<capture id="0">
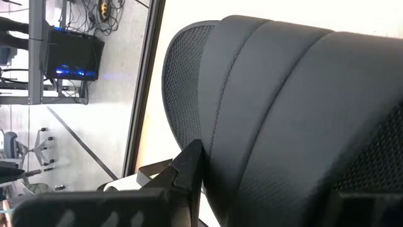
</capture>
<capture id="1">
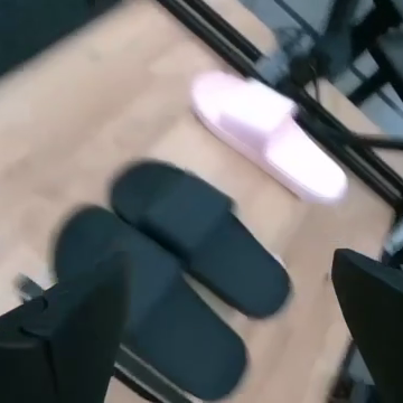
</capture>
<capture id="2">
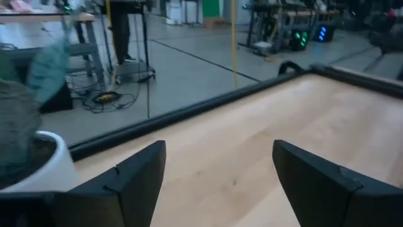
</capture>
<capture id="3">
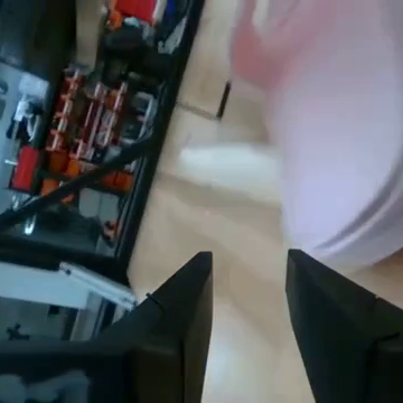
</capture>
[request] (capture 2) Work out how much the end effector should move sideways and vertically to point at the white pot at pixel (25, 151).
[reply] 16.8 centimeters to the left and 3.6 centimeters down
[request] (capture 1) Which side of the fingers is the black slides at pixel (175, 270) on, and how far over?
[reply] 4.1 centimeters to the left
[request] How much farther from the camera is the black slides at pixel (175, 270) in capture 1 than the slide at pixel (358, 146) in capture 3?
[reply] 23.0 centimeters
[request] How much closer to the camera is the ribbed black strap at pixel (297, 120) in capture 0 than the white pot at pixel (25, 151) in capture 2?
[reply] 11.5 centimeters
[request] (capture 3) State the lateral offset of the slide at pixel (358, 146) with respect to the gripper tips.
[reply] 4.0 centimeters to the right
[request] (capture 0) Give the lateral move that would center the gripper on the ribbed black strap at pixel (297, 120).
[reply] 1.9 centimeters to the right
